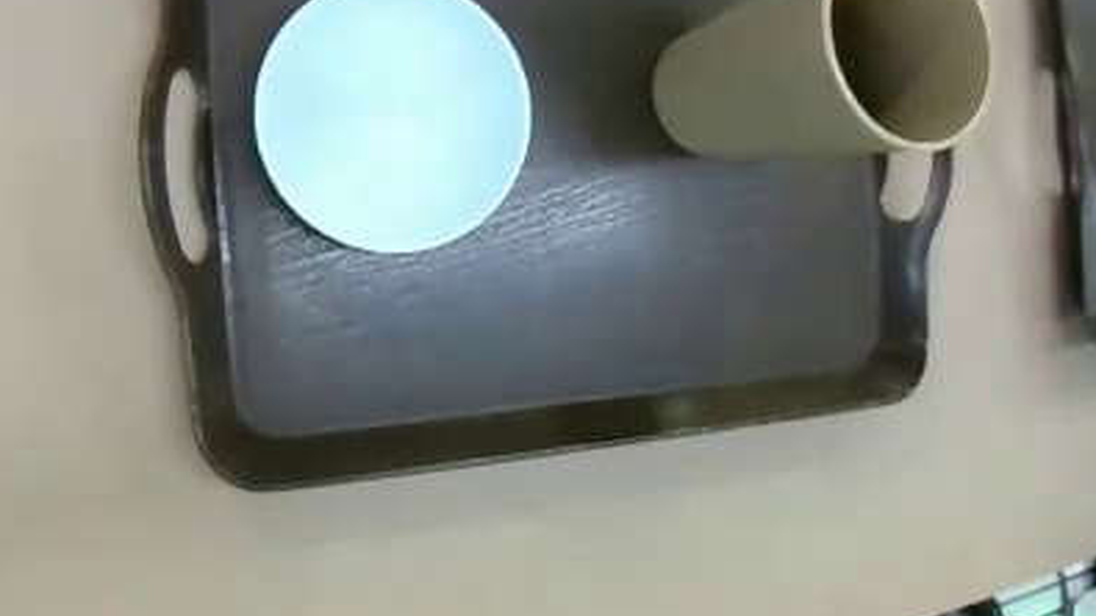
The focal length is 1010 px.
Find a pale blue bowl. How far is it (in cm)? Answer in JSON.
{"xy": [395, 112], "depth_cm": 41.2}
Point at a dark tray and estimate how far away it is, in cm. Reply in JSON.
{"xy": [647, 289], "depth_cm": 50.0}
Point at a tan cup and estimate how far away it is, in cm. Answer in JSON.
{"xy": [858, 26], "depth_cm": 42.2}
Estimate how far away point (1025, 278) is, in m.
0.598
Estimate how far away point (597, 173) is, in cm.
48.4
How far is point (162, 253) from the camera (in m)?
0.393
